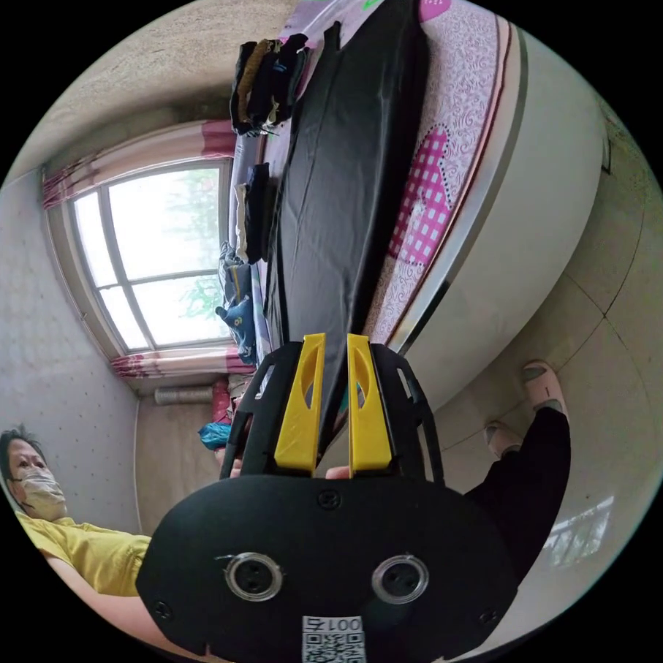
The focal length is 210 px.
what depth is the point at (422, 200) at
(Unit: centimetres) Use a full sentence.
The image puts the point at (422, 200) at a depth of 11.9 cm.
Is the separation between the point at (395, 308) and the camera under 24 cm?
Yes
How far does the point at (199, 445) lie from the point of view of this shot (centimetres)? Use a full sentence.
Measured from the camera, the point at (199, 445) is 248.1 cm away.
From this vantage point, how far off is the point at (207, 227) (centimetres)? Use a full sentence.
Relative to the camera, the point at (207, 227) sits at a depth of 178.2 cm.
